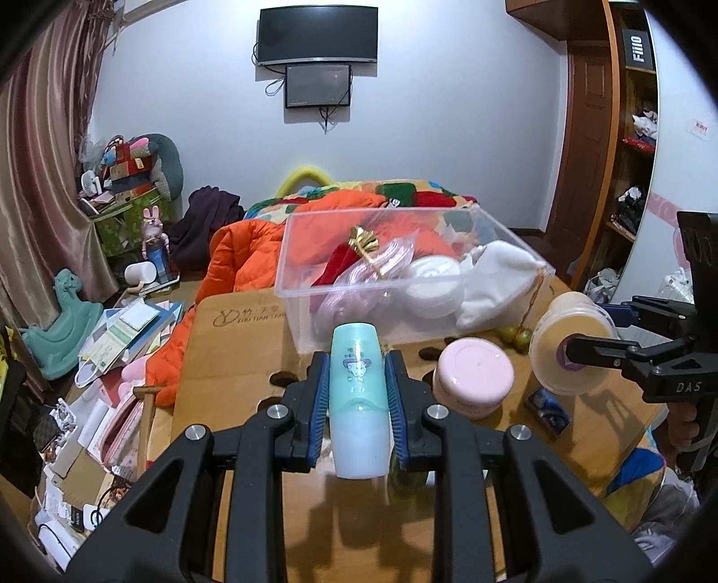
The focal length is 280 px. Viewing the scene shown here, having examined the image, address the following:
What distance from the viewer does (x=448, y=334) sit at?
25.5 cm

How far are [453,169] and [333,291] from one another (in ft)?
6.542

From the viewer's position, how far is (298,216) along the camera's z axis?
0.317m

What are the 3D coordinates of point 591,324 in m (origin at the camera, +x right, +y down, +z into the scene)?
(0.145, 0.021, 0.126)

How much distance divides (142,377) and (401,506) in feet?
1.959

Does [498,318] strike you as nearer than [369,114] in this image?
Yes

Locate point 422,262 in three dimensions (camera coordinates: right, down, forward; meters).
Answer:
(0.066, -0.029, 0.287)

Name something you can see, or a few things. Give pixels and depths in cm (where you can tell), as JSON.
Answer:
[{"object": "TV", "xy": [316, 29]}, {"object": "smaller screen", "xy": [317, 86], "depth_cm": 130.1}, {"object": "orange jacket", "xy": [242, 250], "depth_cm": 46.6}, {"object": "teal rocking horse", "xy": [64, 304]}]

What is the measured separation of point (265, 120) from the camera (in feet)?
4.657

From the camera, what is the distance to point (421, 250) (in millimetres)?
368

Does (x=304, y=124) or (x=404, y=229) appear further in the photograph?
(x=304, y=124)

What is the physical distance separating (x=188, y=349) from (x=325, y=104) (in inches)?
64.44

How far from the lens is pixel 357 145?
1.630 m

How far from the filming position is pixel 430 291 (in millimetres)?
215

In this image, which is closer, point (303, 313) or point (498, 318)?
point (303, 313)

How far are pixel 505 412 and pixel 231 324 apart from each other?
273 mm

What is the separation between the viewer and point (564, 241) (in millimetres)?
1913

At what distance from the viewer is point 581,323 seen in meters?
0.129
